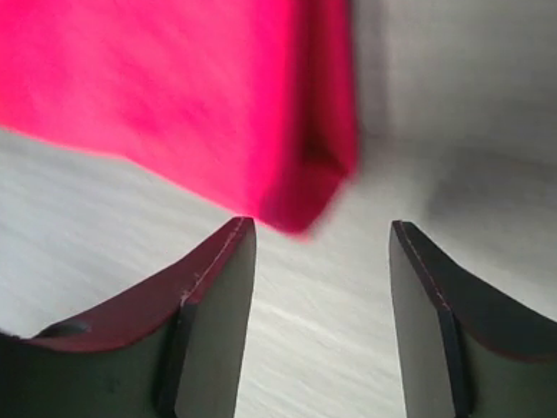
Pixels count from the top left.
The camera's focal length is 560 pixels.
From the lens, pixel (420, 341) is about 4 inches away.
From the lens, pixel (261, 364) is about 10 inches away.
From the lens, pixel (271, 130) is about 6 inches away.
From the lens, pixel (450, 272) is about 4 inches away.
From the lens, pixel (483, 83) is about 5 inches away.
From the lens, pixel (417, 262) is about 4 inches away.
